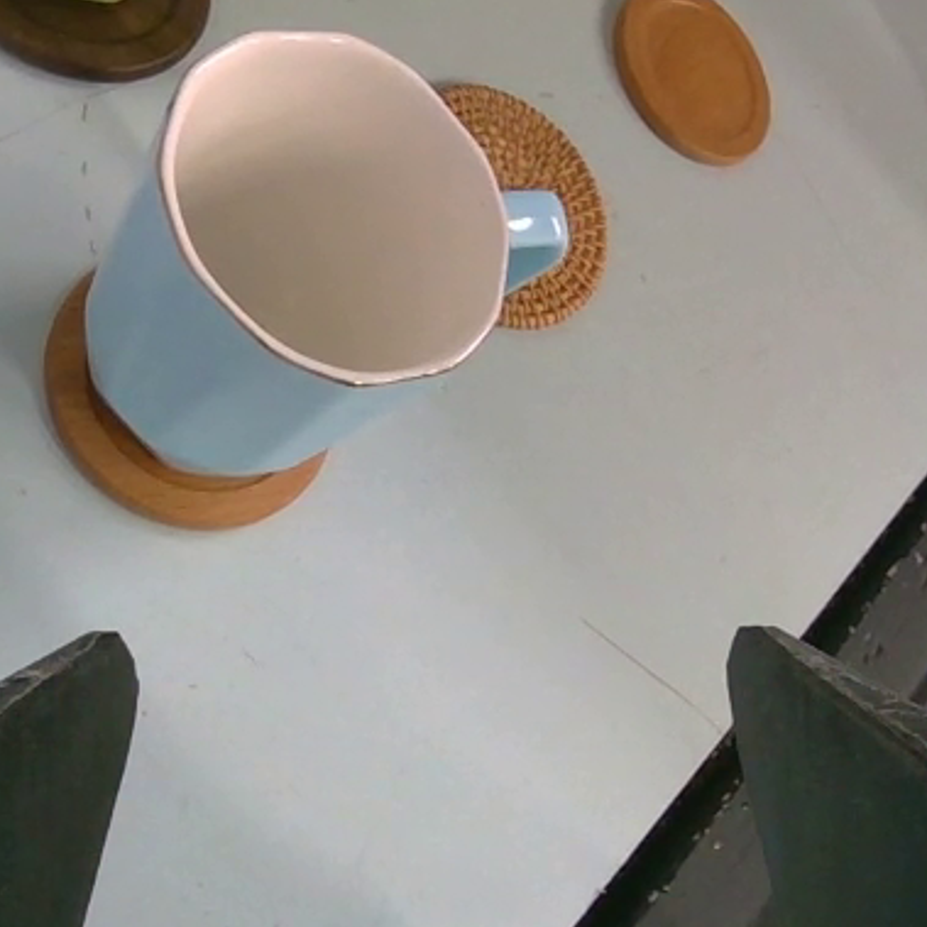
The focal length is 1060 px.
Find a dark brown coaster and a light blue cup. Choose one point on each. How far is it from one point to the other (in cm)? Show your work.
Dark brown coaster: at (103, 42), depth ~ 32.8 cm
Light blue cup: at (326, 245), depth ~ 26.6 cm
Offset in the image plane ~ 11.1 cm
Depth offset = 32.8 - 26.6 = 6.2 cm
Total distance = sqrt(offset in the image plane**2 + depth offset**2) = sqrt(11.1**2 + 6.2**2) = 12.7 cm
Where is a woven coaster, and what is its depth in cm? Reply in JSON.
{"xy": [534, 157], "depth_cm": 41.2}
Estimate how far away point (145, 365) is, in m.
0.240
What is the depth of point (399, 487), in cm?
35.4
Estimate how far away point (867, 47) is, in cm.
56.4
